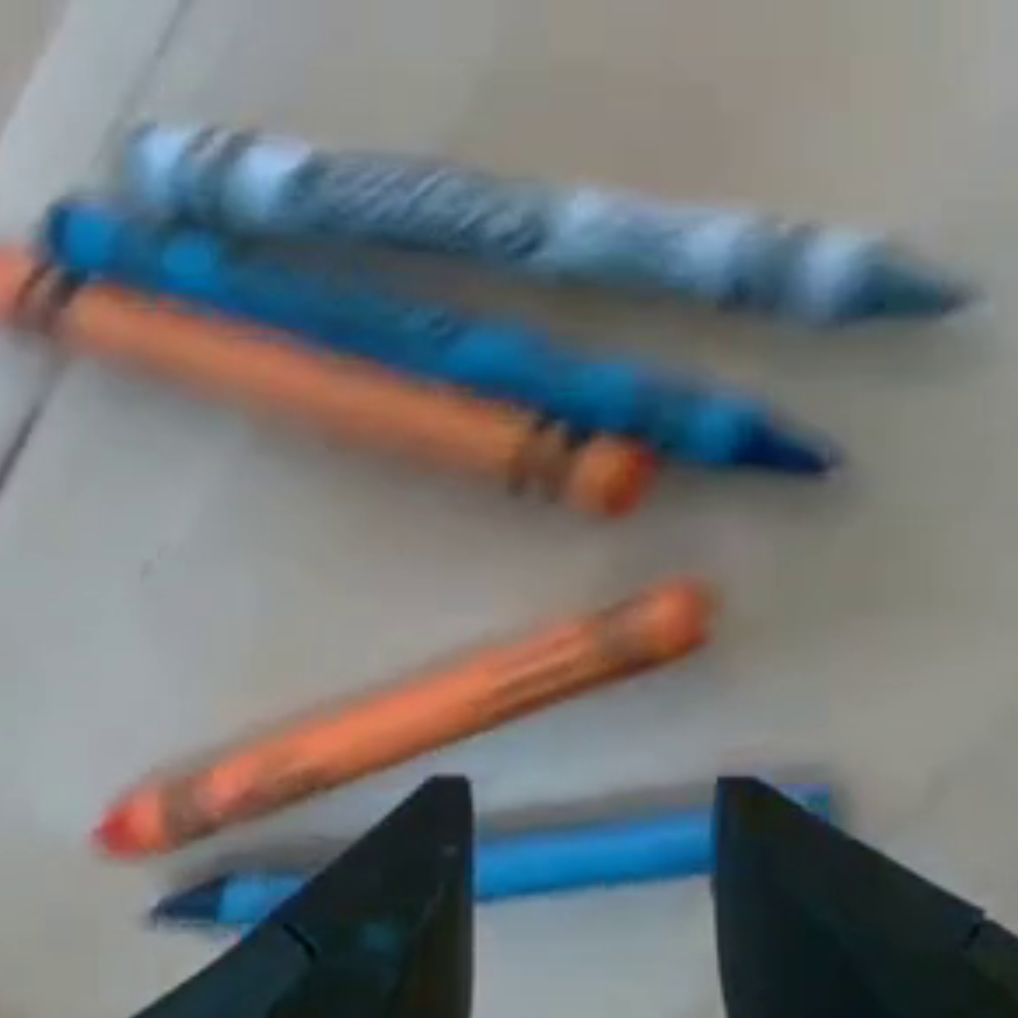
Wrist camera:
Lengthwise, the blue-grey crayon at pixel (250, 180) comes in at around 92mm.
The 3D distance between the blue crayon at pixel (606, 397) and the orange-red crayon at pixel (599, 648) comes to 29mm.
